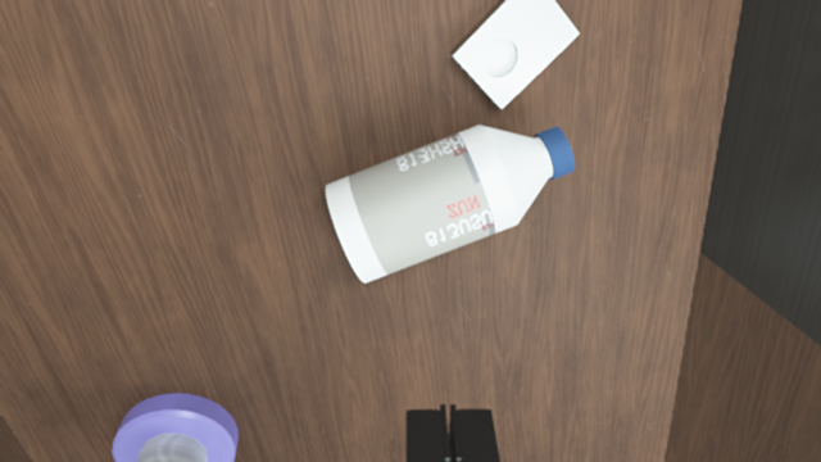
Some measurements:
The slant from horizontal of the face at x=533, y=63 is 0°.
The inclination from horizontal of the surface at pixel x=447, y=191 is 28°.
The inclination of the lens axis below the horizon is 62°.
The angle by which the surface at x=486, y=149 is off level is 55°.
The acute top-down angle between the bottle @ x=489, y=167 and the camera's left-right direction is 20°.
